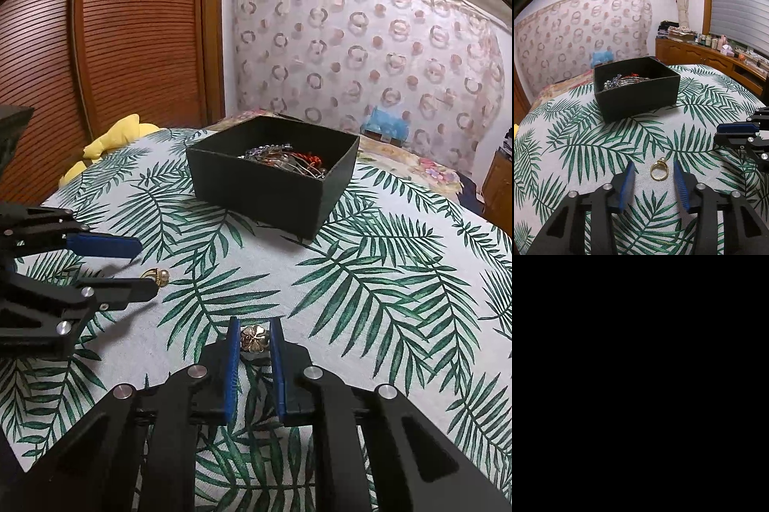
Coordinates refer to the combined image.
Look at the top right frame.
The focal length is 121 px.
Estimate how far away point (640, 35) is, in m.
1.529
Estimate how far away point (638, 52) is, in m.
1.737
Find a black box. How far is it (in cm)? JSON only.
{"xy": [635, 88], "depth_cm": 15.2}
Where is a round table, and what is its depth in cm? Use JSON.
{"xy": [556, 157], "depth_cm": 13.4}
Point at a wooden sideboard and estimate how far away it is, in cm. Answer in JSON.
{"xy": [713, 59], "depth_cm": 103.3}
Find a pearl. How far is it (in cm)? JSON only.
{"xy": [659, 172], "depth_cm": 13.2}
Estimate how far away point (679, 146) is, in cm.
15.5
